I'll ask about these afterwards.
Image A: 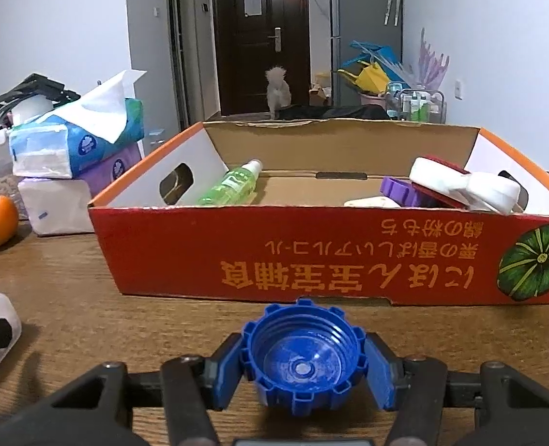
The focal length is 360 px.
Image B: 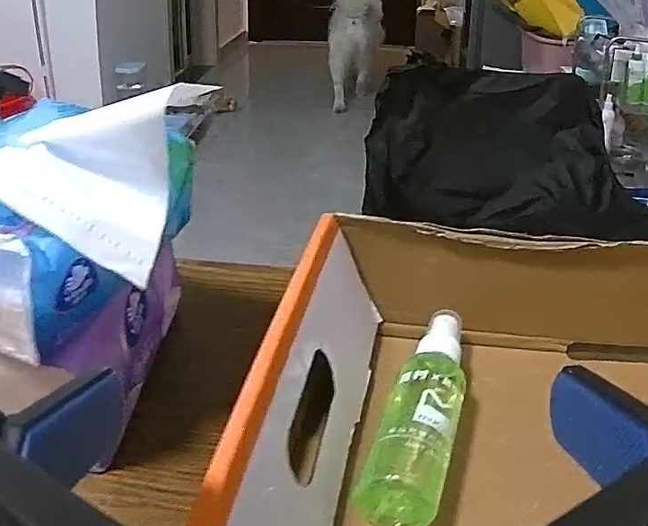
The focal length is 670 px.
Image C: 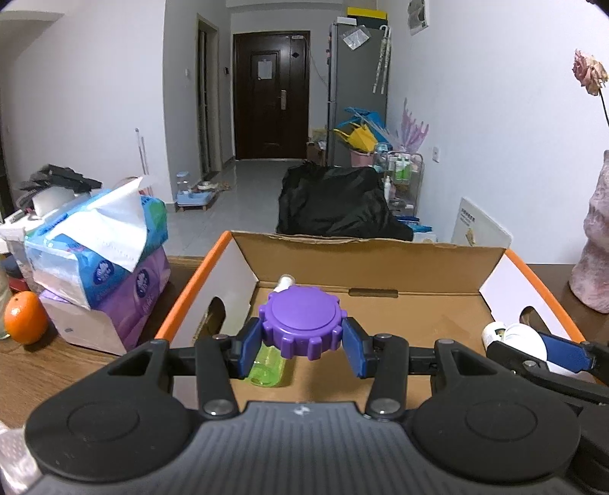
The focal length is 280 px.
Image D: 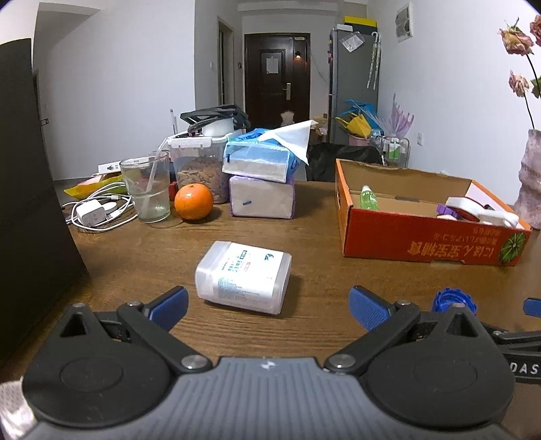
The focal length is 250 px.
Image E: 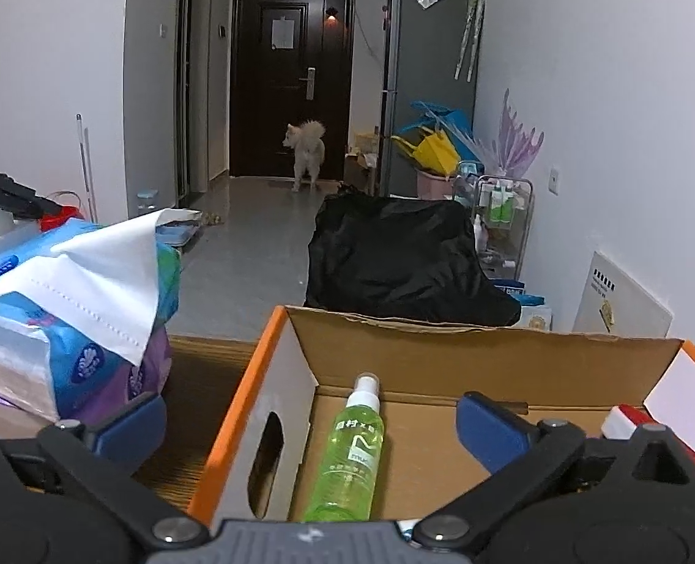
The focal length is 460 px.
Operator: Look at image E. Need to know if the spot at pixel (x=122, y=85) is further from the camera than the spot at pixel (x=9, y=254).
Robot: Yep.
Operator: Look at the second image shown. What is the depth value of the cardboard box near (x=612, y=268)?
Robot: Looking through the camera, the cardboard box near (x=612, y=268) is about 32.4 cm away.
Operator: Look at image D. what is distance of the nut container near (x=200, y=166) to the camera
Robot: Measured from the camera, the nut container near (x=200, y=166) is 42.4 cm away.
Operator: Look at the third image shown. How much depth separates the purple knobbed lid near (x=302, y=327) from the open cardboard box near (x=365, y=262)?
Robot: From the camera, the open cardboard box near (x=365, y=262) is more distant than the purple knobbed lid near (x=302, y=327) by 15.8 cm.
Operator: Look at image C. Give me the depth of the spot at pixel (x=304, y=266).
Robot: Looking through the camera, the spot at pixel (x=304, y=266) is about 31.1 cm away.
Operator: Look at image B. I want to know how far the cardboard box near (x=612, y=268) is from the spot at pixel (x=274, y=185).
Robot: The estimated distance from the spot at pixel (x=274, y=185) to the cardboard box near (x=612, y=268) is 209.5 cm.
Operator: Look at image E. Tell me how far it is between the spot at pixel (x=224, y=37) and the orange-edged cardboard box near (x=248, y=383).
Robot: The estimated distance from the orange-edged cardboard box near (x=248, y=383) to the spot at pixel (x=224, y=37) is 444.1 cm.
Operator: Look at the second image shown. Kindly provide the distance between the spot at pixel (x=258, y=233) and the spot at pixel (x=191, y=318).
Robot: Straight-line distance, the spot at pixel (x=258, y=233) to the spot at pixel (x=191, y=318): 169.2 cm.
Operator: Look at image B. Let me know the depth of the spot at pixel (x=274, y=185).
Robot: The estimated depth of the spot at pixel (x=274, y=185) from the camera is 237.4 cm.
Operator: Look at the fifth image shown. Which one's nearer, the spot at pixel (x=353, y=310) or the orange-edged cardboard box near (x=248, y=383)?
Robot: Measured from the camera, the closer of the spot at pixel (x=353, y=310) and the orange-edged cardboard box near (x=248, y=383) is the orange-edged cardboard box near (x=248, y=383).
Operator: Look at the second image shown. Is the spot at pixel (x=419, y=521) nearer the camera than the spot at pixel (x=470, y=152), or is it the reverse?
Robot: Of the spot at pixel (x=419, y=521) and the spot at pixel (x=470, y=152), the lower depth value goes to the spot at pixel (x=419, y=521).
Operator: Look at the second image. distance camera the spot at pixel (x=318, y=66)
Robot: Seen from the camera, the spot at pixel (x=318, y=66) lies at a depth of 383.0 cm.
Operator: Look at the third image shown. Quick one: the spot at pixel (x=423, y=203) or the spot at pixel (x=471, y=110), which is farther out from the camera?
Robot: Of the spot at pixel (x=471, y=110) and the spot at pixel (x=423, y=203), the camera is farther from the spot at pixel (x=423, y=203).
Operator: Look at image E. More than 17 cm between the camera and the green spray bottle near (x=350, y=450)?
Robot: Yep.
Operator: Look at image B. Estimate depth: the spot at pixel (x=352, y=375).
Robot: The distance from the camera to the spot at pixel (x=352, y=375) is 30.6 cm.
